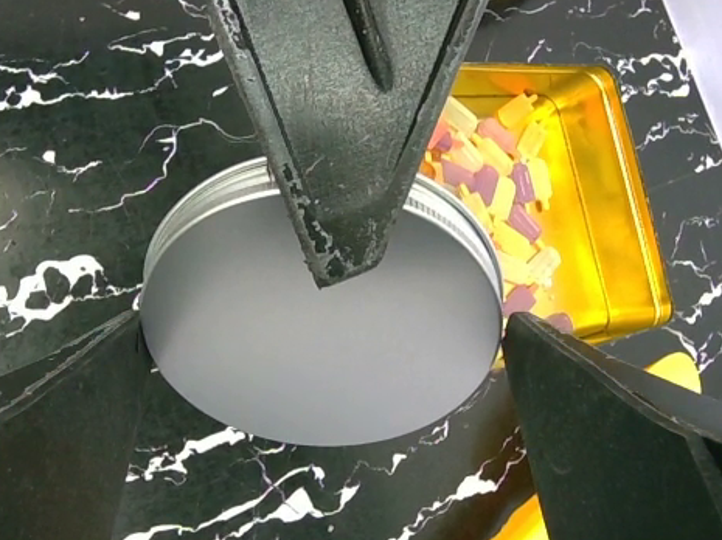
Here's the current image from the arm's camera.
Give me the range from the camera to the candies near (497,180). 0.39 m
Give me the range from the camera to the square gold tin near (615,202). 0.40 m
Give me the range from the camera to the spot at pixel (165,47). 0.32 m
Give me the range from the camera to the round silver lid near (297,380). 0.15 m
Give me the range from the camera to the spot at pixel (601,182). 0.41 m
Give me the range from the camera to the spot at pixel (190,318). 0.13 m
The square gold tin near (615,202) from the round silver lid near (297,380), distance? 0.32 m
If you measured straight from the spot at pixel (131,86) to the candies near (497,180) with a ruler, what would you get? 0.23 m
